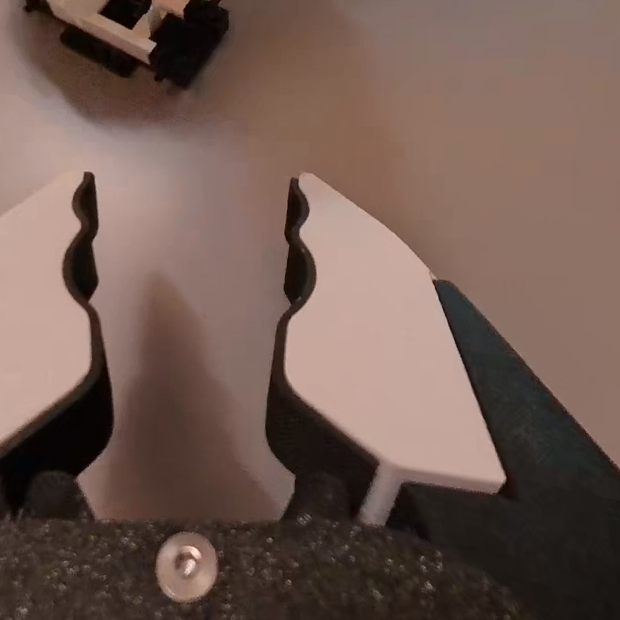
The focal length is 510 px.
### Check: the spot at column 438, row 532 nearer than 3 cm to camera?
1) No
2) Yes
1

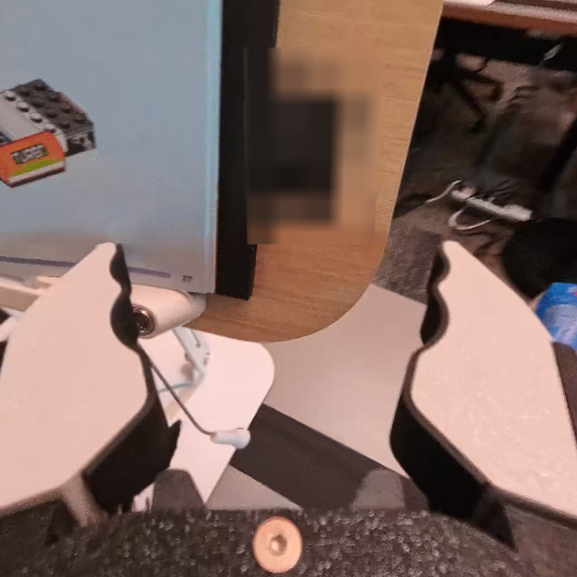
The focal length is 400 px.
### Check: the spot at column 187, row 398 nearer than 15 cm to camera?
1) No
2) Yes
1

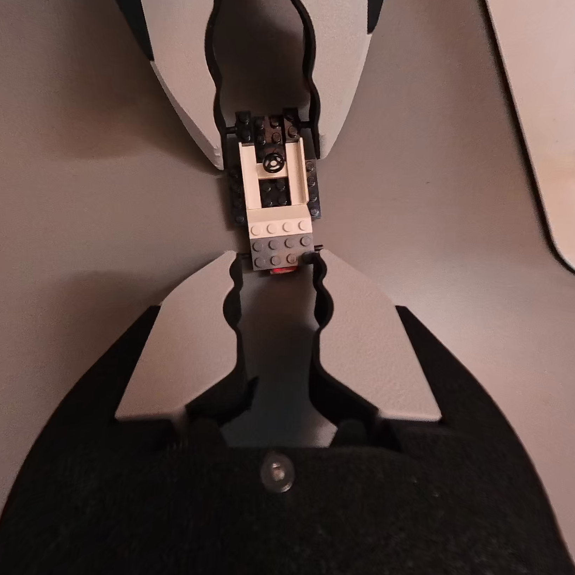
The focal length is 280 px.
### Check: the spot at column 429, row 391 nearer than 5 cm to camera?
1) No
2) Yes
1

